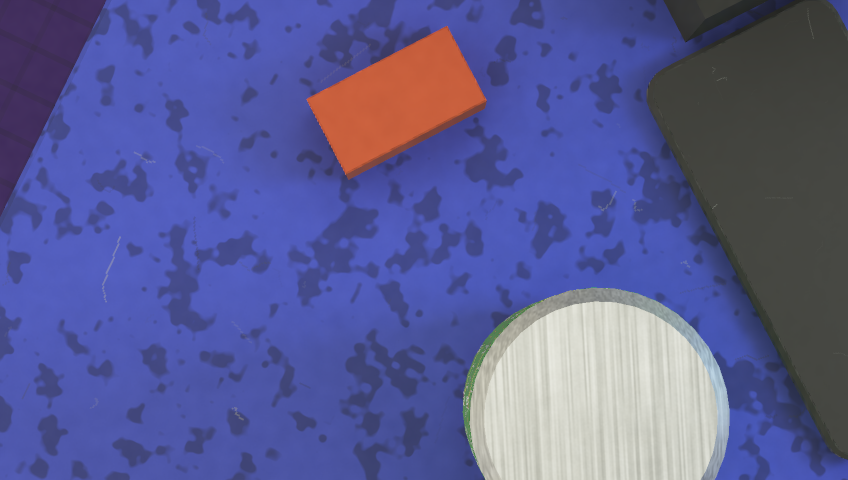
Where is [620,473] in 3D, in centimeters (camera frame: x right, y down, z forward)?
(5.5, 6.6, 56.8)

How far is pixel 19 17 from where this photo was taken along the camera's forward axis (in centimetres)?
160.0

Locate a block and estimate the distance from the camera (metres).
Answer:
[397, 102], 0.661 metres

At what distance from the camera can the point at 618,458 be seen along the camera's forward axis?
0.568 metres

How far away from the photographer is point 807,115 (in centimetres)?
67.6

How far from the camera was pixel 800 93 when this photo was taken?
0.676m

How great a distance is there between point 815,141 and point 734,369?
0.266 ft

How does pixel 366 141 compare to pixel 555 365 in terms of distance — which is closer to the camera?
pixel 555 365

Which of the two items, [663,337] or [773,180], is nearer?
[663,337]

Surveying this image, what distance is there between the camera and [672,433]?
56.9 cm

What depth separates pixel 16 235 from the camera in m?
0.682

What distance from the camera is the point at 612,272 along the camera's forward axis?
0.681 m

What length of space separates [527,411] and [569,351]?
0.068 feet

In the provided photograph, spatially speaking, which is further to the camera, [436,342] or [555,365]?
[436,342]

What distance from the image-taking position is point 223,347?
0.680m

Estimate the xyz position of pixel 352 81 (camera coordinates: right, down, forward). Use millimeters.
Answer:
(-23, -52, 662)

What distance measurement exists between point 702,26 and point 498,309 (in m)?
0.116

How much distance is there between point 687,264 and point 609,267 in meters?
0.026
